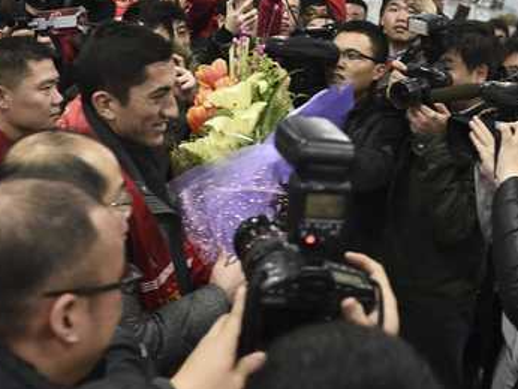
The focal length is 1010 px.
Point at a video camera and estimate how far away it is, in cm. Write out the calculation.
Pixel: (306, 241)
Edge pixels: (285, 331), (324, 118)
Size in pixels = sqrt((324 - 285)^2 + (331 - 118)^2) = 217 px
Actual size ≈ 24.4 cm
Depth = focal length * actual size / size in pixels = 1010 * 24.4 / 217 = 113.6 cm
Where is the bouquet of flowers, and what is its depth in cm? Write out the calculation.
Pixel: (234, 105)
Edge pixels: (181, 171), (271, 59)
Size in pixels = sqrt((271 - 181)^2 + (171 - 59)^2) = 144 px
Actual size ≈ 25.6 cm
Depth = focal length * actual size / size in pixels = 1010 * 25.6 / 144 = 179.6 cm
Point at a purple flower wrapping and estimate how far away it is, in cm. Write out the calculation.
Pixel: (244, 181)
Edge pixels: (186, 235), (351, 87)
Size in pixels = sqrt((351 - 186)^2 + (235 - 87)^2) = 222 px
Actual size ≈ 35.4 cm
Depth = focal length * actual size / size in pixels = 1010 * 35.4 / 222 = 161.1 cm
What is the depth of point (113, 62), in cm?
172.6
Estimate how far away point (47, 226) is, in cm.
113.2
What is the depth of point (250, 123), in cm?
172.2
